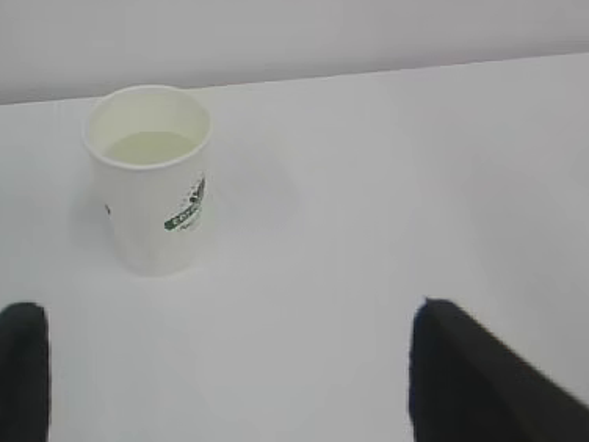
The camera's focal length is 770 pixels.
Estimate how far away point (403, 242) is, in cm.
55.4
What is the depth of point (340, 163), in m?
0.623
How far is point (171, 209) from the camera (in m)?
0.483
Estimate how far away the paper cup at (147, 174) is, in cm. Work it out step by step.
True span ≈ 12.7 cm
Edges: (147, 86), (147, 273)
Span in the image = 273 - 86 = 187 px
Distance = focal length · true span / span in the image = 770 · 12.7 / 187 = 52.3 cm
